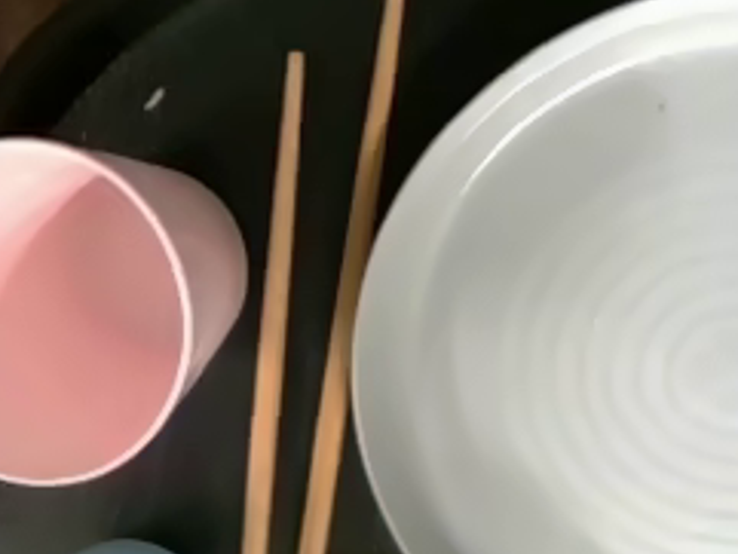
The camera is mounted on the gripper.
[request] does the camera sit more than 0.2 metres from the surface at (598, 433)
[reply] Yes.
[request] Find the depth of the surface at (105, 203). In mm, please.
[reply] 274
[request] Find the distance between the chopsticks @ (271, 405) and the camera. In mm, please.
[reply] 286
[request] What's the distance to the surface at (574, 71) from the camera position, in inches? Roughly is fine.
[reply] 10
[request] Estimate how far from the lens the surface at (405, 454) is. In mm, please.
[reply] 277
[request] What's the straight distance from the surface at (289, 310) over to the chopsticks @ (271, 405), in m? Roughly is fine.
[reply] 0.03
